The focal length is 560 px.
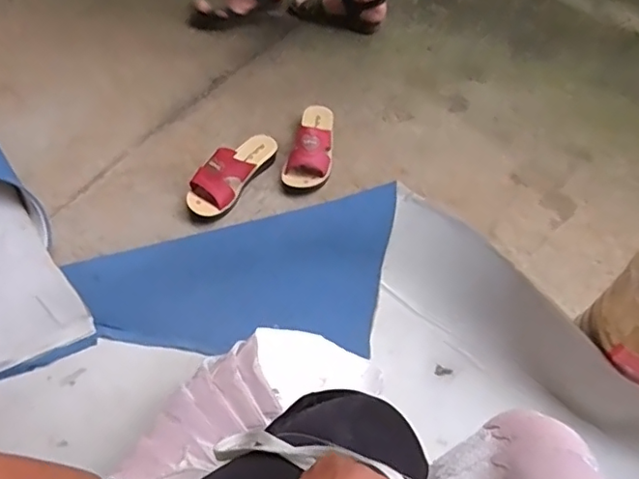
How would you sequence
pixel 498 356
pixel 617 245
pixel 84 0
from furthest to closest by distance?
pixel 84 0 → pixel 617 245 → pixel 498 356

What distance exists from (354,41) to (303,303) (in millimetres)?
780

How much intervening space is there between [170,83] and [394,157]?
54.3 cm

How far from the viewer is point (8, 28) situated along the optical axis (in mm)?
1308

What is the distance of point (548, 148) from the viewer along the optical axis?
124.6 centimetres

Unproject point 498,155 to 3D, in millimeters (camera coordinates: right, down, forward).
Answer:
(376, -176, 1210)

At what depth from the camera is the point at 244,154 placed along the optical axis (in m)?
1.08

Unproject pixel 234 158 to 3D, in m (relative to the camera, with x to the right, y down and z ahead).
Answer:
(-0.159, -0.150, 1.039)

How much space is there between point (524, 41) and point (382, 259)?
2.721ft

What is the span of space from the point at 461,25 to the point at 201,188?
2.835 ft

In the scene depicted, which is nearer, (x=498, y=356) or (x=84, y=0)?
(x=498, y=356)

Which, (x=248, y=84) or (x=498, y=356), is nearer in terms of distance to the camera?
(x=498, y=356)

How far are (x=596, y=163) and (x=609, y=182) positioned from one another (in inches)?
2.15

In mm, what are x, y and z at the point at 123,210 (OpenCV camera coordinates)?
(-361, -54, 1017)

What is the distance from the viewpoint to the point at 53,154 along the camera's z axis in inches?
42.86

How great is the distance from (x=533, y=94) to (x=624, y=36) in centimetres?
41.6

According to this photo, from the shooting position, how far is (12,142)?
43.23 inches

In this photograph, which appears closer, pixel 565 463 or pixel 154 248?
pixel 565 463

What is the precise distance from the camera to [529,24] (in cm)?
149.8

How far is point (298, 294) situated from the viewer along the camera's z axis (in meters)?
0.93

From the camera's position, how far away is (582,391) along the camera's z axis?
2.774 feet

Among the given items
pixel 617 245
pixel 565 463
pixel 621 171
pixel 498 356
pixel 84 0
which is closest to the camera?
pixel 565 463

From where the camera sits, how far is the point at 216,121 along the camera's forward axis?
3.808ft
